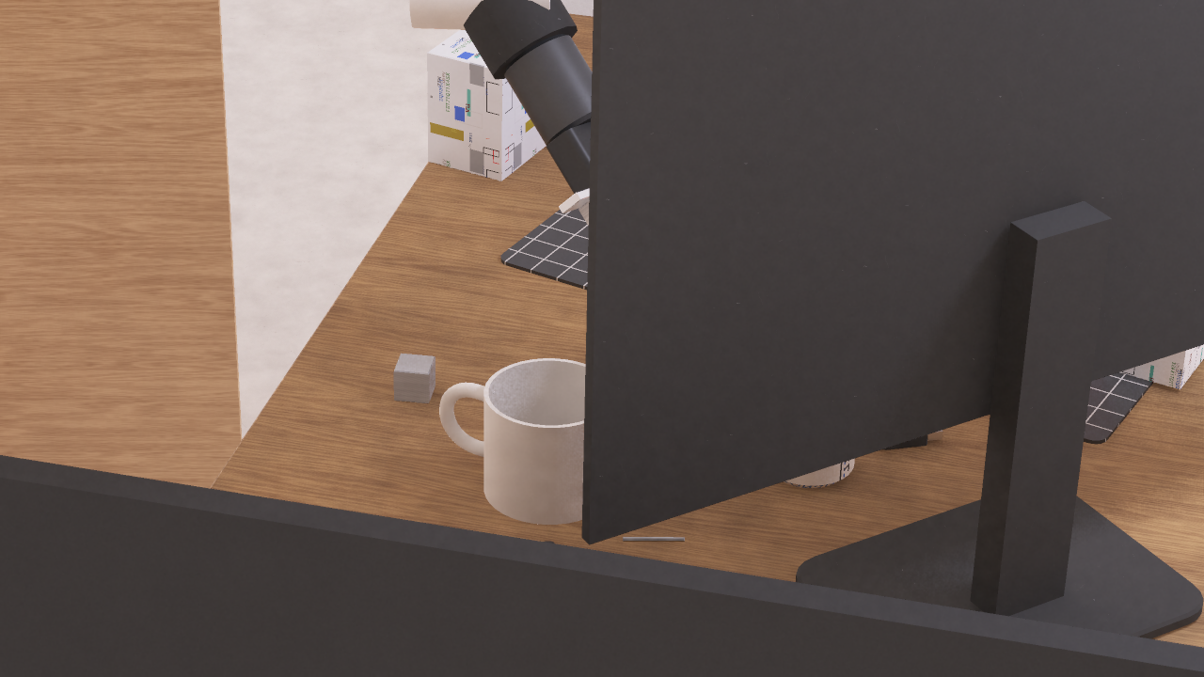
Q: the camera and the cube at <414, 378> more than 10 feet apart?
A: no
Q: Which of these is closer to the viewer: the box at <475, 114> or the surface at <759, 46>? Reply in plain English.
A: Closer: the surface at <759, 46>
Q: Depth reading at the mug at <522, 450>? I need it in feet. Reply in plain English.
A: I'd estimate 6.1 feet.
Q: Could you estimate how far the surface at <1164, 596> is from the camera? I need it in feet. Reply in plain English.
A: The depth is 5.9 feet.
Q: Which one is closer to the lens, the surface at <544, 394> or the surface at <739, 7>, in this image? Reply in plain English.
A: the surface at <739, 7>
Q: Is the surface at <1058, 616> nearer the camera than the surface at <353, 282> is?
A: yes
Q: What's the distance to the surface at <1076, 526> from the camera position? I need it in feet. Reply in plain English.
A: About 6.1 feet.
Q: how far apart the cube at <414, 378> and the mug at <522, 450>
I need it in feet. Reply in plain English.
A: About 0.6 feet apart.
